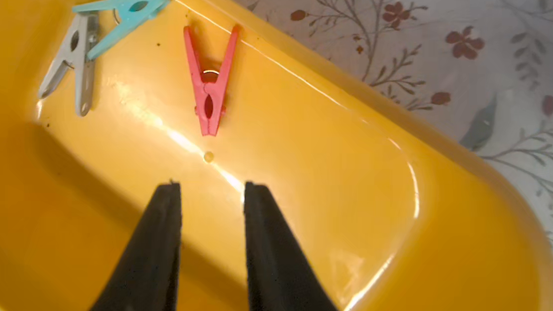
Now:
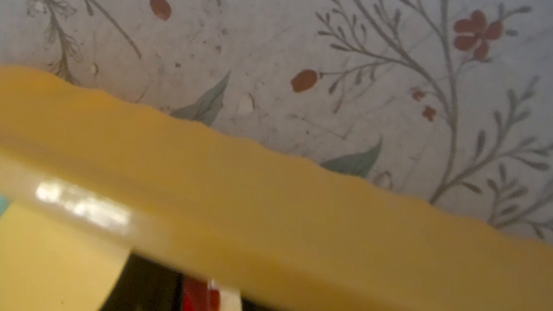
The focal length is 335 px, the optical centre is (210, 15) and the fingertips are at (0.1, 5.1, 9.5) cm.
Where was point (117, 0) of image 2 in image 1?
out of view
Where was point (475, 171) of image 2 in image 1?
[376, 85]
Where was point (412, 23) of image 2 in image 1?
out of view
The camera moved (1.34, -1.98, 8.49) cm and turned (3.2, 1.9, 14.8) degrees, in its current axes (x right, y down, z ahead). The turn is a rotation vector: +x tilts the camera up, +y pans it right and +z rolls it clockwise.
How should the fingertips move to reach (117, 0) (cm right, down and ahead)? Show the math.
In image 1: out of view, so can't triangulate
Estimated depth ≈ 11.0 cm
Right of the camera = (x - centre x) × depth / focal length = (117 - 210) × 11.0 / 335 = -3.1 cm
Down from the camera = (y - centre y) × depth / focal length = (0 - 15) × 11.0 / 335 = -0.5 cm
From the fingertips = (right, down, depth) - fingertips = (-3.1, -0.5, 11.0) - (0.1, 5.1, 9.5) = (-3.2, -5.6, 1.5) cm
Between the fingers? no
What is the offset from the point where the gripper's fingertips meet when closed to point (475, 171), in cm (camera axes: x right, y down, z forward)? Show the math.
In image 1: (376, 85)
Lens distortion: small
Without the rotation = (376, 85) rotated by (-3.2, -1.9, -14.8) degrees = (379, 60)
Shift in y = 60 - 171 = -111 px
Pixels from centre = 60 - 15 = 45 px
Depth = (focal length × move down - pixels from centre × move ahead) / shift = (335 × (-1.98) - 45 × 8.49) / (-111) = (-663.3 - 382.05) / (-111) = -1045.35 / (-111) = 9.4 cm
Right of the camera ≈ 7.4 cm
Down from the camera ≈ 4.1 cm
From the fingertips = (right, down, depth) - fingertips = (7.4, 4.1, 9.4) - (0.1, 5.1, 9.5) = (7.3, -1.0, -0.1) cm
Between the fingers? no
